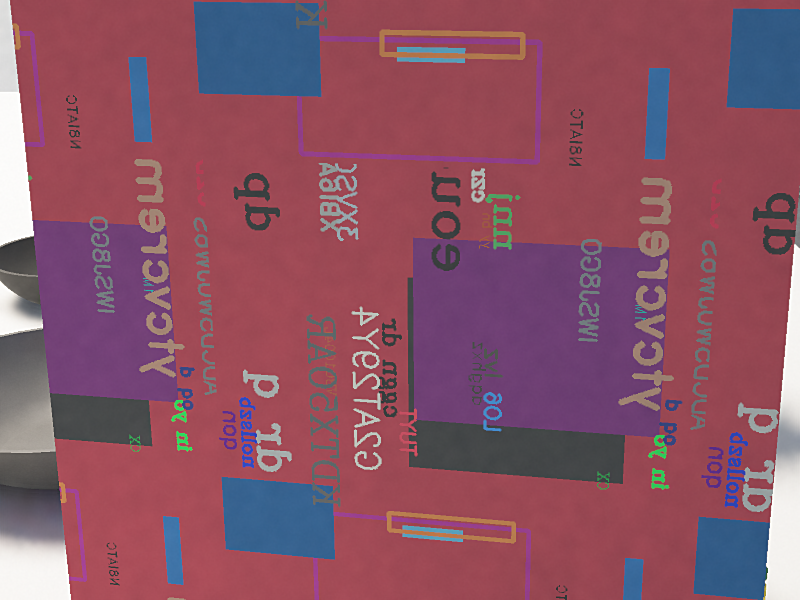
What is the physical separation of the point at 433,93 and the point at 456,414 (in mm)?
94

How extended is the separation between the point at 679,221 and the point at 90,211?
170mm

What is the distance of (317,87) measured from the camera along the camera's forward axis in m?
0.370

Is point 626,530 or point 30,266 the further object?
point 30,266

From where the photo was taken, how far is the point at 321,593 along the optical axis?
422mm

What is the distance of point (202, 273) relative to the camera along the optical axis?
395mm

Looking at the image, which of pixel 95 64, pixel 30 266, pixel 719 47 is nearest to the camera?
pixel 719 47

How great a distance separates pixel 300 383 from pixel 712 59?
0.150 metres

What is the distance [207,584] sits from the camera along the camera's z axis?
43.0cm

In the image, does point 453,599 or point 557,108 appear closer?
point 557,108

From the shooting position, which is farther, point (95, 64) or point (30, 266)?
point (30, 266)

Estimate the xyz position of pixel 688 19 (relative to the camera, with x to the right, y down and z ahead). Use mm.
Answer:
(74, -72, 345)

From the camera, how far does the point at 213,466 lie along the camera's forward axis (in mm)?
416

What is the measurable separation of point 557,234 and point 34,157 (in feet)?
0.506

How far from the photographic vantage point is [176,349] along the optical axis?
0.405 m

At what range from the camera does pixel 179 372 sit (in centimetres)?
40.8

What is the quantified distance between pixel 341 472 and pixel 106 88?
0.435 ft

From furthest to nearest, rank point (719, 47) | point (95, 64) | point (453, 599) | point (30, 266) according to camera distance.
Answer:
point (30, 266) > point (453, 599) > point (95, 64) > point (719, 47)

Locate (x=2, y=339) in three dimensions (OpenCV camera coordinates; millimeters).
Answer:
(-218, 22, 739)

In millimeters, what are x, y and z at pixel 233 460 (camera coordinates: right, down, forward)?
(-51, 49, 414)

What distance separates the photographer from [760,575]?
1.281ft

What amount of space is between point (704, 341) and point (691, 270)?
2.1cm

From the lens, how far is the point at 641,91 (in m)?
0.353
